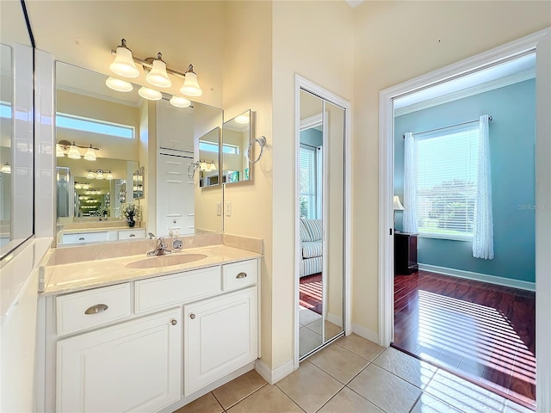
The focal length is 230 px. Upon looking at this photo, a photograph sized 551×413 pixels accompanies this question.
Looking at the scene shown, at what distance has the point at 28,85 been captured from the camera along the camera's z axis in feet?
4.06

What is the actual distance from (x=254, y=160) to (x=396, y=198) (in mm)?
3493

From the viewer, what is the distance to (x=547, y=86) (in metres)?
1.29

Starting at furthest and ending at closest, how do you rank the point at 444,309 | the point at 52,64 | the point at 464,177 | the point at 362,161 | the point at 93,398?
the point at 464,177 > the point at 444,309 > the point at 362,161 > the point at 52,64 > the point at 93,398

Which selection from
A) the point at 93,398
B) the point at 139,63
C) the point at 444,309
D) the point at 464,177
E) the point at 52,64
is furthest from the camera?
the point at 464,177

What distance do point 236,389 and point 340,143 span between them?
210 centimetres

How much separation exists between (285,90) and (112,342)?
1.79 metres

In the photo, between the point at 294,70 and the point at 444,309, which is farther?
the point at 444,309

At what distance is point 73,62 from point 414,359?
10.3 feet

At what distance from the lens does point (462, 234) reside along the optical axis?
3.85m

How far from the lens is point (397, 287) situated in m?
3.41

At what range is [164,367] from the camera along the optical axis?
1.27 meters

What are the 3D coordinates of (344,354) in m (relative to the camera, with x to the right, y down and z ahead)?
(0.56, 1.20, 1.90)

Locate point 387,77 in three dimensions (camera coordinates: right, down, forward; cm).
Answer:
(96, -111, 200)

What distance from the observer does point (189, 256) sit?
1.72 metres

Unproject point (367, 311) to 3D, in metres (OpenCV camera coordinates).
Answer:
(0.83, 0.95, 2.12)

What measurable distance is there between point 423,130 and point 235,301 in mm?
4452

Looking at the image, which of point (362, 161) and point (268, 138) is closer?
point (268, 138)

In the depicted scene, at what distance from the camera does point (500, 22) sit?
1.47m

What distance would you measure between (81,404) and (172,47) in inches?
89.1

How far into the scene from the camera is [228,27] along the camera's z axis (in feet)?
6.61

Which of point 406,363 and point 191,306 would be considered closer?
point 191,306

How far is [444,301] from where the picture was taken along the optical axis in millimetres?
2918
